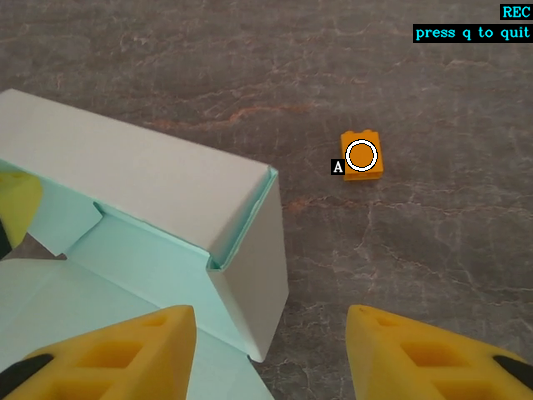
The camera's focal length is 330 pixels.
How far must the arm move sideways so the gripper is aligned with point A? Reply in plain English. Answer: Looks like 0.078m to the right.
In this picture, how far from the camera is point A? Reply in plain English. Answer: Its depth is about 0.277m.
